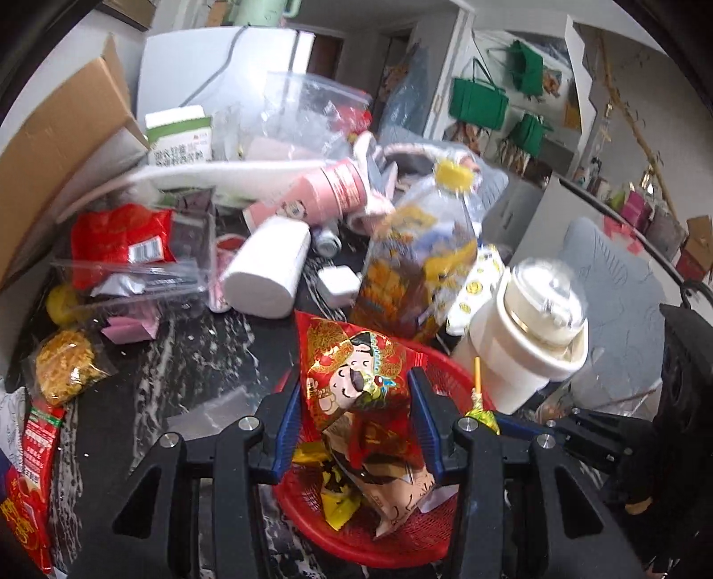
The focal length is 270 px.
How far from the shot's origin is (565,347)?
16.5 centimetres

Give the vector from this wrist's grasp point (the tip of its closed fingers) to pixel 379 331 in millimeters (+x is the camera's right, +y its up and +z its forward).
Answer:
(23, 8, 116)

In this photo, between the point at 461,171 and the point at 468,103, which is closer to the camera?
the point at 461,171

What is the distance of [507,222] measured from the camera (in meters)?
1.717

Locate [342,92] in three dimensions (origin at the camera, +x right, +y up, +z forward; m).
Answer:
(-0.020, 0.336, 0.347)

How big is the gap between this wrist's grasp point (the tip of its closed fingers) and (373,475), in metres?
0.071

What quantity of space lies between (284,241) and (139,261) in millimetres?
172

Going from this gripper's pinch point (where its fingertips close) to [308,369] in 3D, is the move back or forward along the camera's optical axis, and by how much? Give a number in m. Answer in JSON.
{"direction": "back", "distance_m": 0.023}

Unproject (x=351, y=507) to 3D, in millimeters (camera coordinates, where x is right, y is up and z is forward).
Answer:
(-2, -135, 143)

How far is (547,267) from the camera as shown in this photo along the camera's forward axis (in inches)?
7.11

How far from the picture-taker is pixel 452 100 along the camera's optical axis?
4.456 feet

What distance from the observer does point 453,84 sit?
50.52 inches

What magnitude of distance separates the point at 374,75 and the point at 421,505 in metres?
3.250

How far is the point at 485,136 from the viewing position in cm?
165.5

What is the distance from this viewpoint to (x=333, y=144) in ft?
1.375

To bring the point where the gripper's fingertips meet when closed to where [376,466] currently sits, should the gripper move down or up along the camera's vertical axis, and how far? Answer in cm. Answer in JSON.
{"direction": "down", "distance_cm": 6.6}

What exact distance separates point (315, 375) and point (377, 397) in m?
0.026

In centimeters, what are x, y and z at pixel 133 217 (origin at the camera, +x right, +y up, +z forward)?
(-25.8, 9.8, 23.0)

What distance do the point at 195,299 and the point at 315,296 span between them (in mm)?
145

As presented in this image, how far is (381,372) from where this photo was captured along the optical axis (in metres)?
0.112

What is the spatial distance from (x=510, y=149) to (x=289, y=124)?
2.255 meters

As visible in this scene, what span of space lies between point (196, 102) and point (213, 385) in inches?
29.91

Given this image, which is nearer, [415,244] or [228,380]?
[415,244]

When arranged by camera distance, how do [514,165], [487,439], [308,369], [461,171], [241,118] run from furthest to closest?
[514,165] → [241,118] → [461,171] → [308,369] → [487,439]

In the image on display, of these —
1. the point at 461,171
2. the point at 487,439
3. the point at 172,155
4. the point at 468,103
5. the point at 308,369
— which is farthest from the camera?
the point at 468,103

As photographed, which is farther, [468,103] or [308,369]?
[468,103]

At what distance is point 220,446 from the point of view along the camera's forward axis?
0.064m
